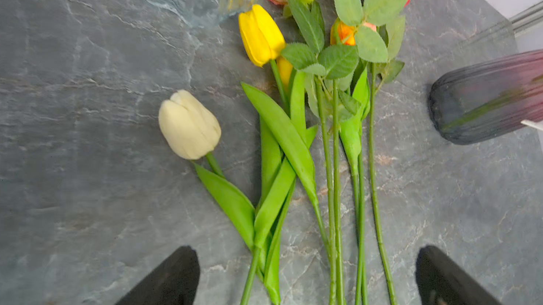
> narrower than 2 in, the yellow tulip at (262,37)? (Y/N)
Y
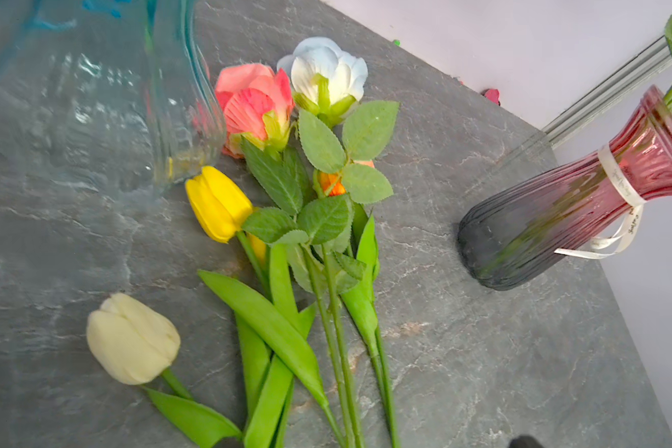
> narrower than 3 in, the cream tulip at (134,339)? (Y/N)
Y
